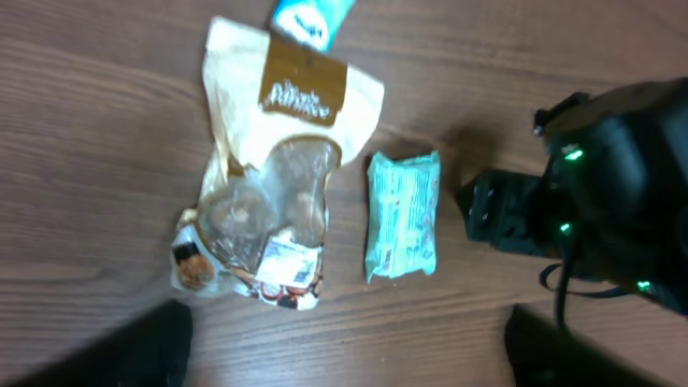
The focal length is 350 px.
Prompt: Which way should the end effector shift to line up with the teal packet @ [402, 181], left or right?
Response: right

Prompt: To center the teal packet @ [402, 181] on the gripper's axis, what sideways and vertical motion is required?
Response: right 2.1 in / down 2.3 in

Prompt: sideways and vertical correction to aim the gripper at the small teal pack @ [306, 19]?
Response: left 1.2 in / up 3.0 in

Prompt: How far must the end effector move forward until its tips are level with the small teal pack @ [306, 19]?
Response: 9.5 in

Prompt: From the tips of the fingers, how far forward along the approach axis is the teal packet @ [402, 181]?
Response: 8.8 in

